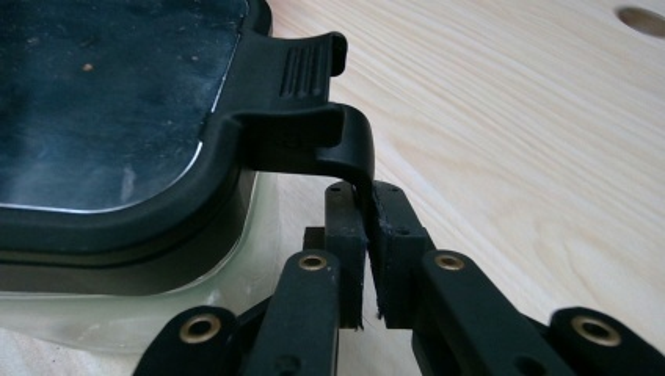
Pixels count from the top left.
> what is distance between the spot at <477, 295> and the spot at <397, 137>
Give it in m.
about 0.129 m
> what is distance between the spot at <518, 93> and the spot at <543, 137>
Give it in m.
about 0.037 m
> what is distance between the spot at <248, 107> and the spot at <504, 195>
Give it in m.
about 0.137 m
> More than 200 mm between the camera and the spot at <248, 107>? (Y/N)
N
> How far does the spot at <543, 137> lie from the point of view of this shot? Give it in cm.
about 19.1 cm
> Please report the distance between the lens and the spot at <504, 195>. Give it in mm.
about 165 mm
